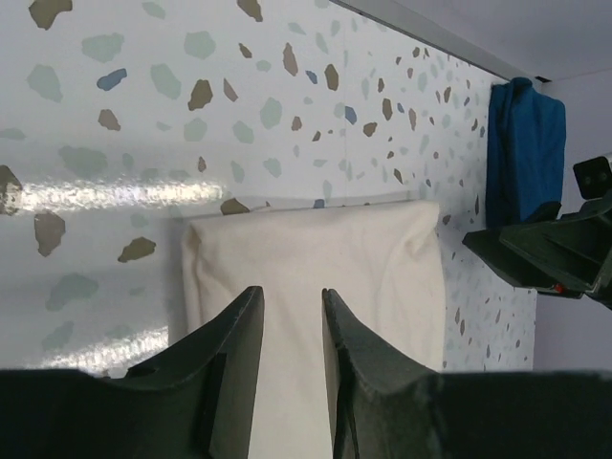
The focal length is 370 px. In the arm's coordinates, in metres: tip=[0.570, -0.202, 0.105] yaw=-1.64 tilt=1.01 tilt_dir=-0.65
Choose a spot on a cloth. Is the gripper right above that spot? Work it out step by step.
Cloth: pixel (375, 253)
Where the gripper would land: (202, 270)
Gap right in the image ≈ 0.147 m
Gap up in the image ≈ -0.001 m
Image right, in the arm's axes = (cos(yaw), sin(yaw)) = (cos(-1.64), sin(-1.64)) = (-0.069, -0.998)
Image up, in the arm's axes = (-sin(yaw), cos(yaw)) = (0.998, -0.069)
Move = gap right × image right + gap up × image up = 0.147 × (-0.069, -0.998) + (-0.001) × (0.998, -0.069) = (-0.011, -0.147) m
New position = tip + move = (0.570, -0.202) + (-0.011, -0.147) = (0.559, -0.349) m
Length of the move = √((-0.011)² + (-0.147)²) = 0.147 m
Lined up (within 0.02 m)? 0.147 ≥ 0.02, so no
